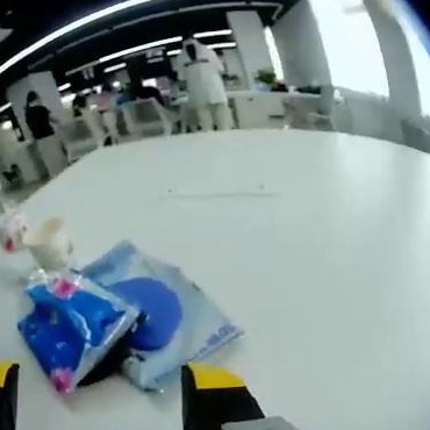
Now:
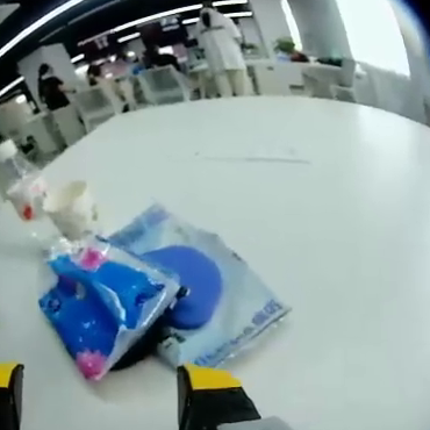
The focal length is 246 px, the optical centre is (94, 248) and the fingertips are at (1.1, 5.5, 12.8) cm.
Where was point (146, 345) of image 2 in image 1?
[110, 363]
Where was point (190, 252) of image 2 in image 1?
[152, 283]
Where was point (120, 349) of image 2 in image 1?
[86, 365]
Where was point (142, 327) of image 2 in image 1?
[104, 345]
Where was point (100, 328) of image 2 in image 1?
[70, 348]
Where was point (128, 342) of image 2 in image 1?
[94, 359]
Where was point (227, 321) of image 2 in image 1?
[184, 343]
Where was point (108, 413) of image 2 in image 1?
[77, 423]
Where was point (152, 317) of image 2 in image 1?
[113, 337]
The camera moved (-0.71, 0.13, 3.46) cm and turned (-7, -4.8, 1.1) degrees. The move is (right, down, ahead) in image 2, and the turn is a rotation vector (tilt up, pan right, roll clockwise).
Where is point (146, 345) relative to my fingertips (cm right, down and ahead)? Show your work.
Match in image 1: (110, 363)
Lens distortion: too large to triangulate
Estimated depth ≈ 19.2 cm
Right of the camera ≈ 4.4 cm
Down from the camera ≈ 8.1 cm
From the fingertips = (right, down, depth) - fingertips = (4.4, 8.1, 19.2) - (1.1, 5.5, 12.8) = (3.3, 2.6, 6.4) cm
Between the fingers? no
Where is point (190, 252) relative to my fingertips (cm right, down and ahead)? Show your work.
Match in image 1: (152, 283)
Lens distortion: too large to triangulate
Estimated depth ≈ 24.9 cm
Right of the camera ≈ 10.2 cm
Down from the camera ≈ 0.4 cm
From the fingertips = (right, down, depth) - fingertips = (10.2, 0.4, 24.9) - (1.1, 5.5, 12.8) = (9.1, -5.1, 12.1) cm
Between the fingers? no
